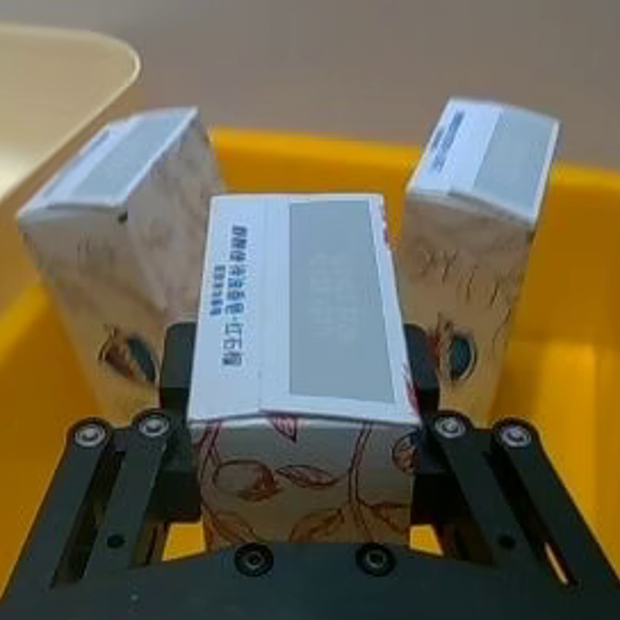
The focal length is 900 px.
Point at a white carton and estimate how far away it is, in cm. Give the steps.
Position in the image: (299, 411)
Edge pixels: (194, 370), (406, 367)
Size in the image = sqrt((406 - 194)**2 + (370 - 367)**2) = 212 px
Actual size ~ 3.4 cm
Distance from the camera = focal length * actual size / size in the image = 900 * 3.4 / 212 = 14.4 cm
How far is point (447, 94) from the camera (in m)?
0.384
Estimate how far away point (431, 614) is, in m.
0.111
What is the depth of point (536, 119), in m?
0.270
